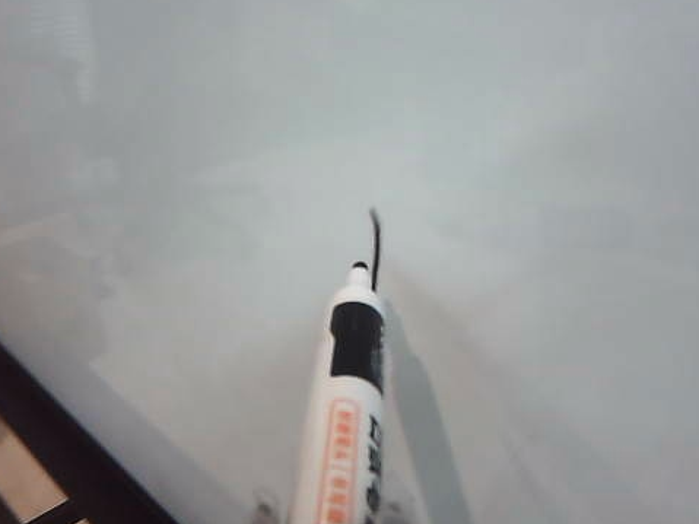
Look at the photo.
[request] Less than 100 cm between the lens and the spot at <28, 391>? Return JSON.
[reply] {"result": true}
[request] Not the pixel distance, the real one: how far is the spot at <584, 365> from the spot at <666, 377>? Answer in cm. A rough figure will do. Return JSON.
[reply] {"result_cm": 2}
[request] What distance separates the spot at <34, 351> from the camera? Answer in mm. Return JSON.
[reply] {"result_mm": 555}
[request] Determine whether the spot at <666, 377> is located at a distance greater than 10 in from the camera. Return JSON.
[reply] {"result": false}
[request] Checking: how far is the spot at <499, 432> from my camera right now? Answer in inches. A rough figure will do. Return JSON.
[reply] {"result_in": 8}
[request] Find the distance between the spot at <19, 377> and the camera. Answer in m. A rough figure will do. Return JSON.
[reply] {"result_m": 0.59}
